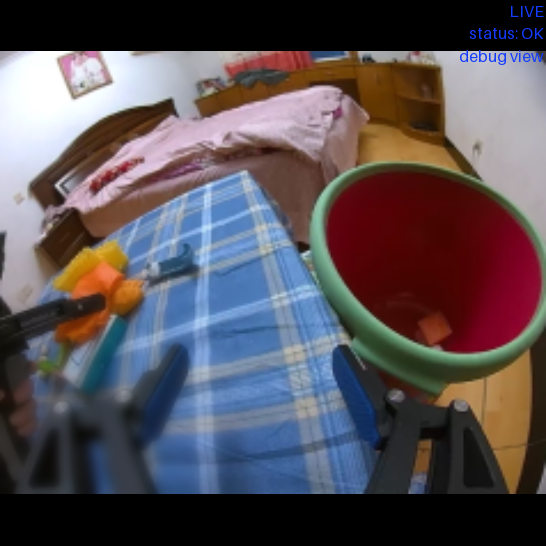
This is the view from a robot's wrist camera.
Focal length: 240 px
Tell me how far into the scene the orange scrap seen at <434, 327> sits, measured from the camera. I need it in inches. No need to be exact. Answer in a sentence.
The camera is 12 inches from the orange scrap seen at <434, 327>.
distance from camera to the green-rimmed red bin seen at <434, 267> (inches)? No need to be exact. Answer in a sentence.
I'd estimate 12 inches.
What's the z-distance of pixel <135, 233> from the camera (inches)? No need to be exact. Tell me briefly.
About 14 inches.
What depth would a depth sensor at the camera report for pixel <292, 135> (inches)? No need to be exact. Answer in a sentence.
That's 26 inches.
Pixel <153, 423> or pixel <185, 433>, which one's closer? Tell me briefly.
Pixel <153, 423>, by the look of it.
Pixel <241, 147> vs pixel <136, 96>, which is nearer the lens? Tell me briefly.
Should be pixel <241, 147>.
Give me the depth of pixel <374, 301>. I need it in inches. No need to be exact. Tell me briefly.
14 inches or so.
